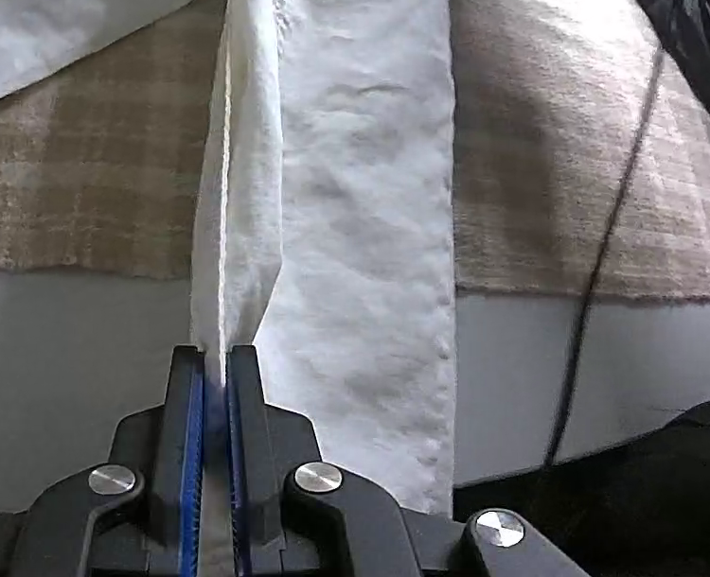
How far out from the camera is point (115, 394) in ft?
0.59

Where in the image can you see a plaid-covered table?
[35,175]

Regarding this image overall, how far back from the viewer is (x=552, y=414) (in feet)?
0.83

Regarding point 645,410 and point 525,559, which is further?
point 645,410

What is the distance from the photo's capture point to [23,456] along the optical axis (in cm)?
16.2

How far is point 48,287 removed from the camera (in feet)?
0.58

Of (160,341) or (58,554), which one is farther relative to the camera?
(160,341)

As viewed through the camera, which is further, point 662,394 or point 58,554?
point 662,394

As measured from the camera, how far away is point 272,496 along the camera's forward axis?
78 mm

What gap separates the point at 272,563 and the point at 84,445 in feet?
0.43

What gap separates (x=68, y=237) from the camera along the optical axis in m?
0.18

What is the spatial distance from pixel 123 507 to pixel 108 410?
12.1 cm

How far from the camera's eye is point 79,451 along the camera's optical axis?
171 mm

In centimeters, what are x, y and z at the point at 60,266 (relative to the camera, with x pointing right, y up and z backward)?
(-10.0, 0.6, -18.1)

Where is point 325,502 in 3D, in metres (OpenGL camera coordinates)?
(-0.003, -0.029, -0.075)

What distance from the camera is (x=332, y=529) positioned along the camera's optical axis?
73 millimetres

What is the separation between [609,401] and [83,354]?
0.806 feet
